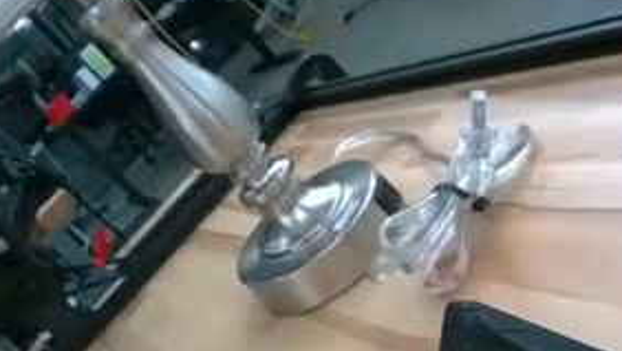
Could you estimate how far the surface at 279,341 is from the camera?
I'd estimate 493 mm.

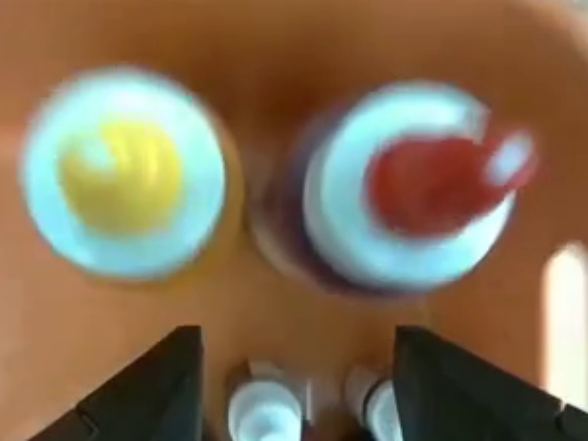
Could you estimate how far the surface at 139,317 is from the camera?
I'd estimate 176 mm.

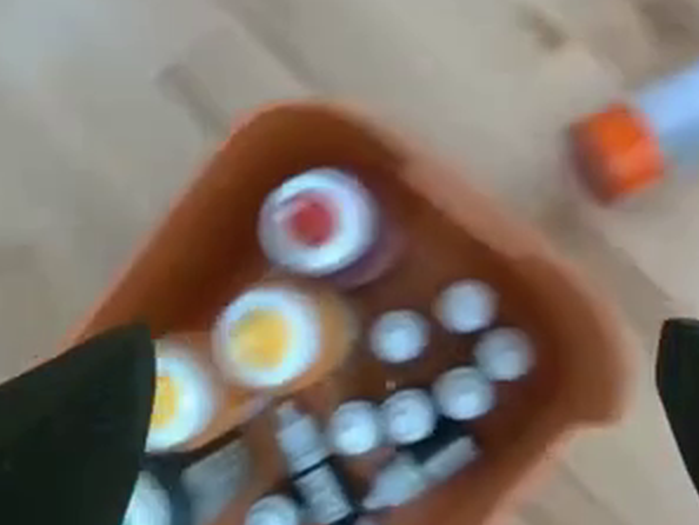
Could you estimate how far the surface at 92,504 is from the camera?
I'd estimate 87 mm.

